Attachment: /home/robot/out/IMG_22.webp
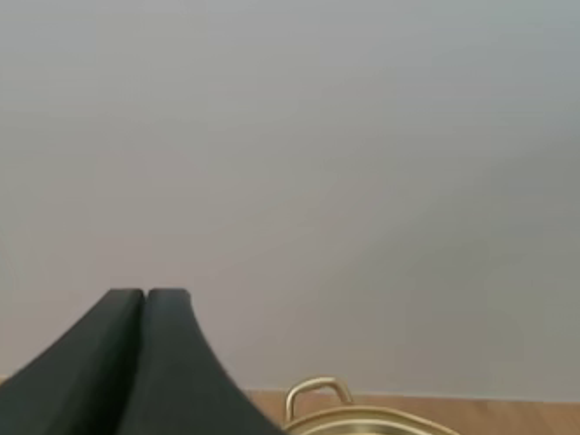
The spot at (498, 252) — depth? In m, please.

0.597 m

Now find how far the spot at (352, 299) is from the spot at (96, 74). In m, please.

0.291 m

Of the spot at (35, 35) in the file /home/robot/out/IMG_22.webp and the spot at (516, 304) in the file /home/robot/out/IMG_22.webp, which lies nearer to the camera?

the spot at (35, 35) in the file /home/robot/out/IMG_22.webp

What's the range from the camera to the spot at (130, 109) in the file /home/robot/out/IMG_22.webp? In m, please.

0.534 m

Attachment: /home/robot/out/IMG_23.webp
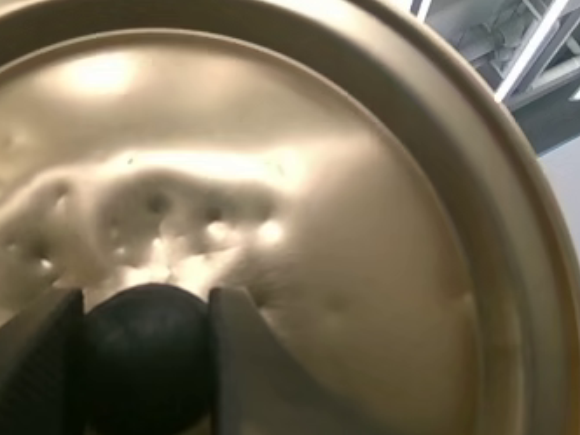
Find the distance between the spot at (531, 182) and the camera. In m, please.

0.143 m

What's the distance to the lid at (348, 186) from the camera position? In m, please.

0.146 m

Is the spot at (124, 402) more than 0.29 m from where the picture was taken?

no

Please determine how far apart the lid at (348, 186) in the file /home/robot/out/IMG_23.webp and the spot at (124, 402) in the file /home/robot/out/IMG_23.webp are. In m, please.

0.063 m

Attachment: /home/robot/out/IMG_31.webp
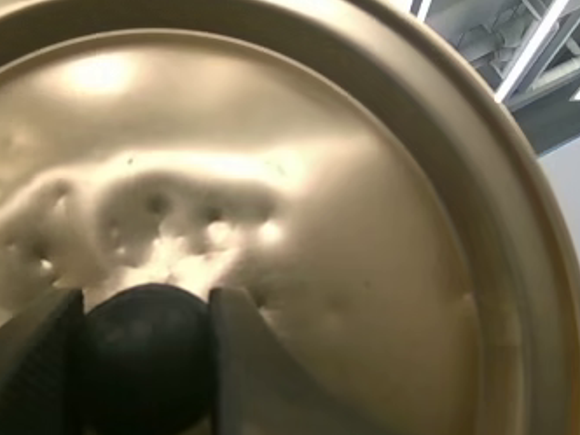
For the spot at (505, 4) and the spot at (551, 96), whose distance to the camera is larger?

the spot at (551, 96)

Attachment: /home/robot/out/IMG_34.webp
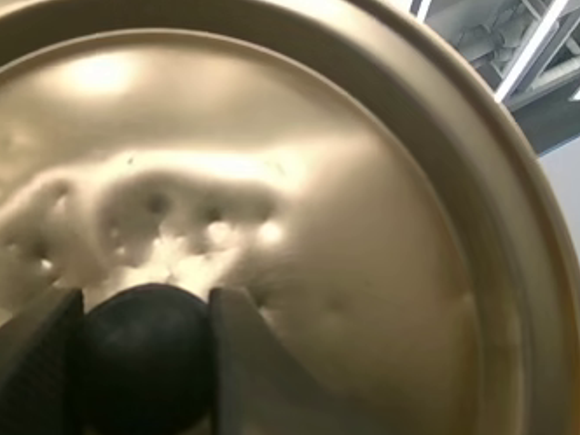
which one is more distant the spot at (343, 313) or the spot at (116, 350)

the spot at (343, 313)

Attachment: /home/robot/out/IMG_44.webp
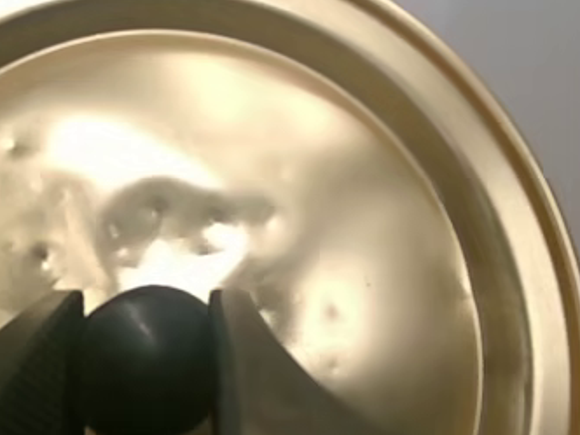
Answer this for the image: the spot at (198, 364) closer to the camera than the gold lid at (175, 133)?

yes

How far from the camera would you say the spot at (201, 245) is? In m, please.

0.139 m

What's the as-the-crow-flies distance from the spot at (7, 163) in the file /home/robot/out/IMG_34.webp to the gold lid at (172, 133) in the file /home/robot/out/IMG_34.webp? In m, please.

0.035 m

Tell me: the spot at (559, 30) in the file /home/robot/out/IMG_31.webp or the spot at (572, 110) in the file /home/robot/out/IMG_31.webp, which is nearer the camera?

the spot at (559, 30) in the file /home/robot/out/IMG_31.webp

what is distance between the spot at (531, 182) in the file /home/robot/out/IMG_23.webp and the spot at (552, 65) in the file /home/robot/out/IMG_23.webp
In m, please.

4.156 m

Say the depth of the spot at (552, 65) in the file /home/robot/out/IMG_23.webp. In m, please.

3.945 m

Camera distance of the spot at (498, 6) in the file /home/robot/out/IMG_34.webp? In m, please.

3.367 m

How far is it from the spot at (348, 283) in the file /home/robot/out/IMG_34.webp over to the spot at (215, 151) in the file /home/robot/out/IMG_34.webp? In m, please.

0.039 m

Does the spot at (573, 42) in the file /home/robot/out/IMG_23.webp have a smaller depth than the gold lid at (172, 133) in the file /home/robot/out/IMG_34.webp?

no

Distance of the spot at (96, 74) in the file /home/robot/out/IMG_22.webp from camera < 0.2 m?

no

